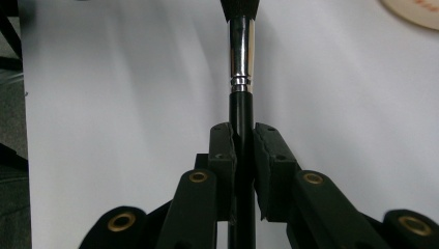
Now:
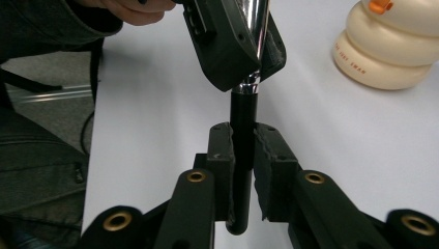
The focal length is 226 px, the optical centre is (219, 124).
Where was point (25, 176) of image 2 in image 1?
out of view
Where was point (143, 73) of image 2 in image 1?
[85, 68]
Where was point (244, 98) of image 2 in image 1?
on the gripper
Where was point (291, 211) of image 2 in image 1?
on the gripper
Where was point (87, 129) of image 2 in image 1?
hidden
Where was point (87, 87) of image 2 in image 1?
hidden
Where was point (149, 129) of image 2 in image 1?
[104, 166]
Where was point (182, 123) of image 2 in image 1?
[151, 150]
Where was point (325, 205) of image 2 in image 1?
on the gripper
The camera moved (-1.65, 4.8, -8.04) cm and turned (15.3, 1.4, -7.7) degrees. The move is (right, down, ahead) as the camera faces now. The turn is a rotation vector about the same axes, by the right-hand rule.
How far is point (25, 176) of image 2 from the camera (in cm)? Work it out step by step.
In image 1: out of view, so can't triangulate
Depth ≈ 20.3 cm
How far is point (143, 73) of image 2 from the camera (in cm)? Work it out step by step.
In image 1: (85, 68)
Lens distortion: small
With the camera's turn undone = (85, 68) rotated by (-15.3, -1.4, 7.7) degrees = (87, 112)
Disparity in x = 87 − 143 = -56 px
Pixels from centre = 87 − 219 = -132 px
Depth = (focal length × move right − pixels from centre × move ahead) / disparity = (226 × (-1.65) − (-132) × (-8.04)) / (-56) = (-372.9 − 1061.28) / (-56) = -1434.18 / (-56) = 25.6 cm
